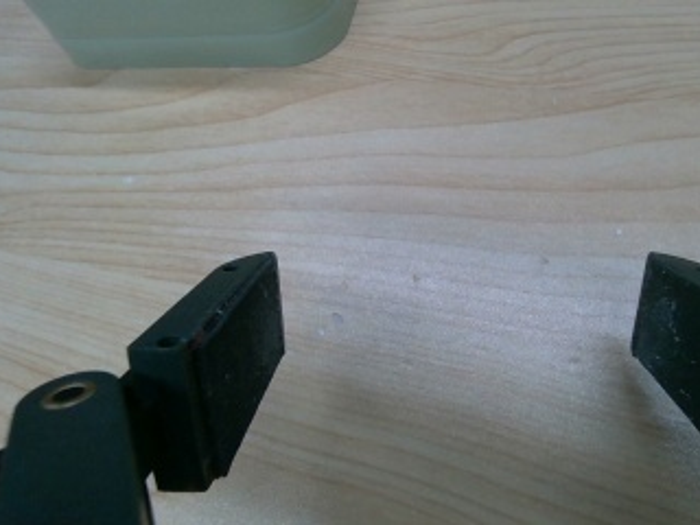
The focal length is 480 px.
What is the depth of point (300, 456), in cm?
10.8
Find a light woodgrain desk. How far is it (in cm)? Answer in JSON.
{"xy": [526, 141], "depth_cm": 14.2}
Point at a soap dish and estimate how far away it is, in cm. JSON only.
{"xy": [191, 31], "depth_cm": 16.7}
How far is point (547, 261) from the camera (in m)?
0.12
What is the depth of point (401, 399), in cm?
11.2
